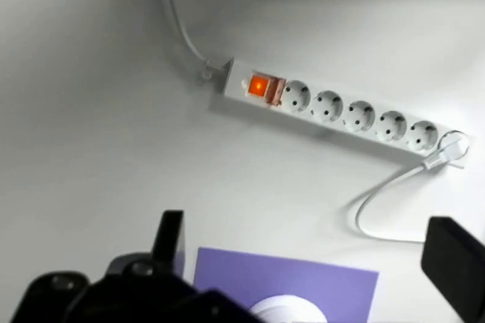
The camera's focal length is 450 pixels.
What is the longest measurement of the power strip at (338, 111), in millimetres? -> 283 mm
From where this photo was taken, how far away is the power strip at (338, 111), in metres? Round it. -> 0.56 m
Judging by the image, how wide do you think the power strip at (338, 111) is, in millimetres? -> 46 mm
